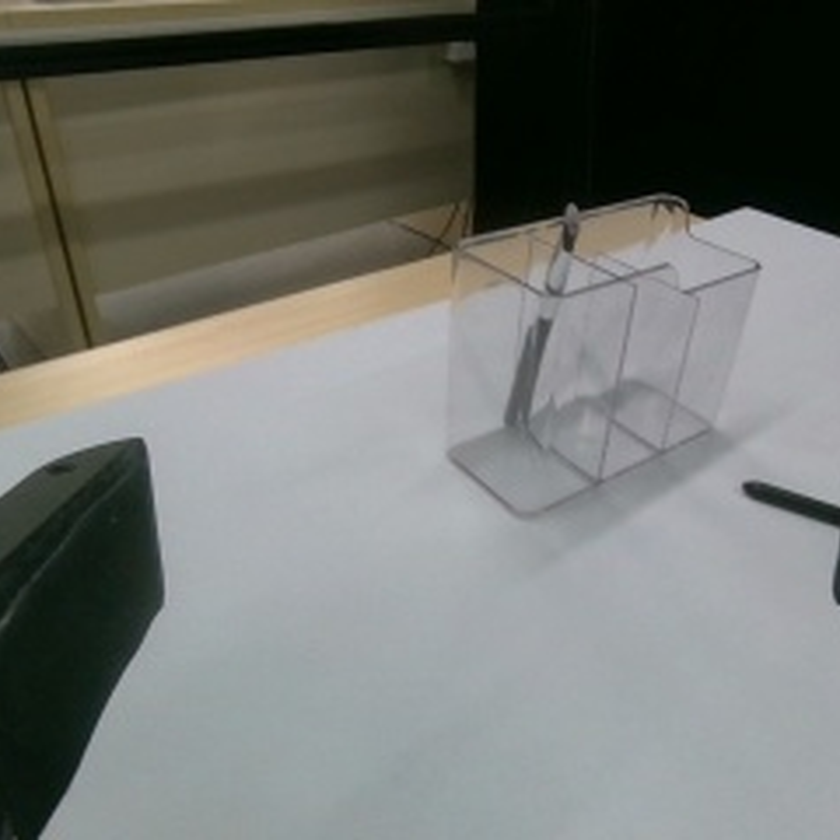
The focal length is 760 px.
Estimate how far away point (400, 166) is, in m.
1.735
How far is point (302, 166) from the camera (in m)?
1.586
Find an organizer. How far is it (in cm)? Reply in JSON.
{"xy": [600, 313], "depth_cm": 27.3}
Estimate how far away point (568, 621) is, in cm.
27.0
